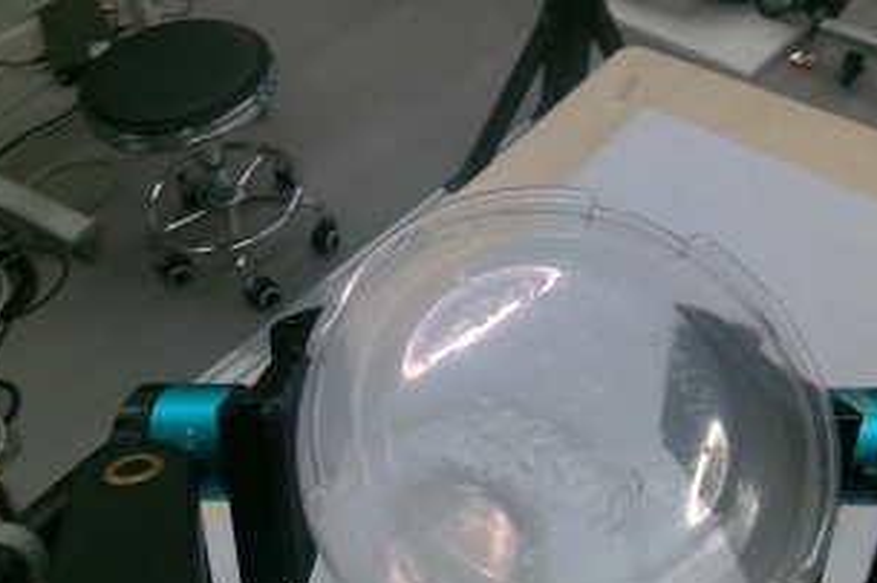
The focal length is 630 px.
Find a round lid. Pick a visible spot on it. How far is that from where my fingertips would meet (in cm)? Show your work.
Where the fingertips would meet: pixel (506, 387), depth ≈ 11.4 cm
Round lid: pixel (569, 477), depth ≈ 8.6 cm
Ahead = object depth − fingertip depth = 8.6 − 11.4 = -2.8 cm
Right of the fingertips ≈ 0.6 cm
Down from the fingertips ≈ 1.1 cm
Straight-line distance = √(ahead² + right² + down²) = √((-2.8)² + 0.6² + 1.1²) = 3.1 cm
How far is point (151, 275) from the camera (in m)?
1.34
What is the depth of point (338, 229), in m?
1.37
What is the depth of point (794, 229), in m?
0.47
